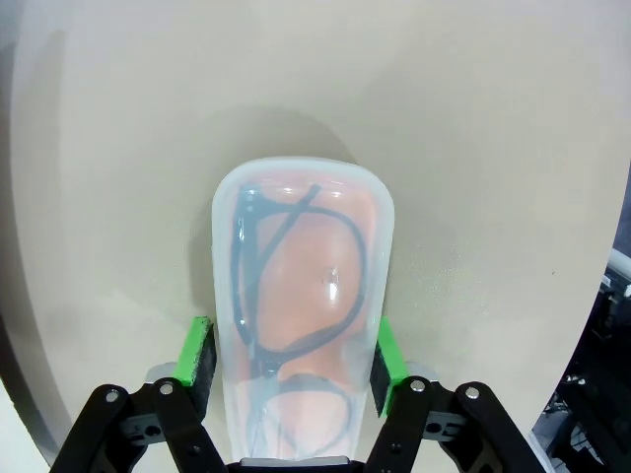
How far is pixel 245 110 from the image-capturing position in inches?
4.91

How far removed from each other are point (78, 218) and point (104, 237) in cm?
1.6

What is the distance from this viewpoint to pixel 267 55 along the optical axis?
118 mm

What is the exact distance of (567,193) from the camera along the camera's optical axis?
13.7cm

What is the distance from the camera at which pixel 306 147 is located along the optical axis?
130 mm

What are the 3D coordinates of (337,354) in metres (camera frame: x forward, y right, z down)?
(0.131, 0.008, 0.042)

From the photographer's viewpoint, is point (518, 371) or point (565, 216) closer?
point (565, 216)

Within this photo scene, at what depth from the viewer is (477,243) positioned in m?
0.144

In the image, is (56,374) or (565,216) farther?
(56,374)

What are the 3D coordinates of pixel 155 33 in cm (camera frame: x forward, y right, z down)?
(11.2, -6.3, -8.3)

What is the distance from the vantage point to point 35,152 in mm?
125

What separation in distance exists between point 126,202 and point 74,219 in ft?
0.103

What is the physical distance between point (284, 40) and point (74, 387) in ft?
0.728

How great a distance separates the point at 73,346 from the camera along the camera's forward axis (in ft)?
0.528

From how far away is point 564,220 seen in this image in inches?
5.56

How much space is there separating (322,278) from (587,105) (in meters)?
0.146

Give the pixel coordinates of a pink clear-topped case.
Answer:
[297,247]
